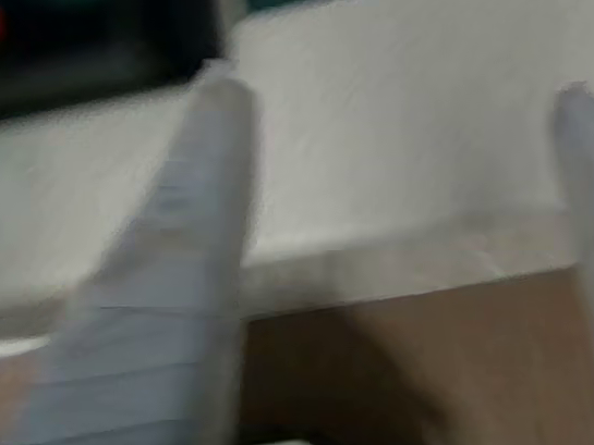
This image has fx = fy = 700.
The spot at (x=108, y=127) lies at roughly 440 millimetres from the camera.
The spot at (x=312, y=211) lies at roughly 408 millimetres from the camera.
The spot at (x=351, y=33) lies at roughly 414 millimetres from the camera.
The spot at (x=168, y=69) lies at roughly 425 millimetres from the camera.
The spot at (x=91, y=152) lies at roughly 440 millimetres from the camera.
